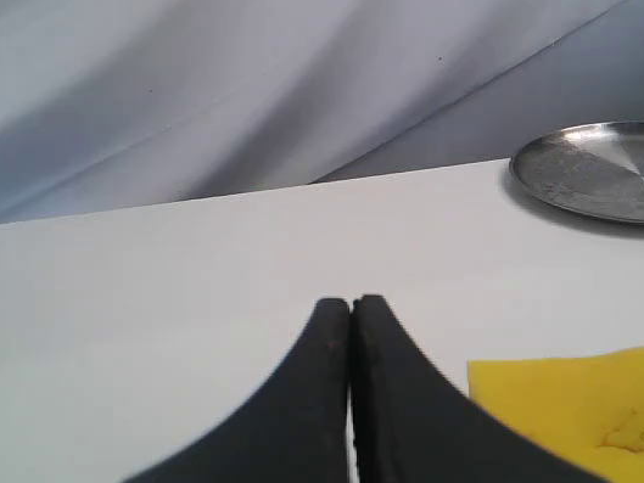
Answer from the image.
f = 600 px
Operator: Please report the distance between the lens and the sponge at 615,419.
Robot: approx. 22.9 centimeters
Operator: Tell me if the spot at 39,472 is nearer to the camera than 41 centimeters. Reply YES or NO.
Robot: YES
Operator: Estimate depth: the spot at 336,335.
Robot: approx. 9.9 centimeters
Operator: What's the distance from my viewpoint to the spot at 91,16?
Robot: approx. 62.8 centimeters
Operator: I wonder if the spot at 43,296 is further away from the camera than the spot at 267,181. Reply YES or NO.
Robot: NO
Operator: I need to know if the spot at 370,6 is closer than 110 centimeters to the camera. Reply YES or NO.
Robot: YES
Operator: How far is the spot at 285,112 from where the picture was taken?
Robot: approx. 72.1 centimeters
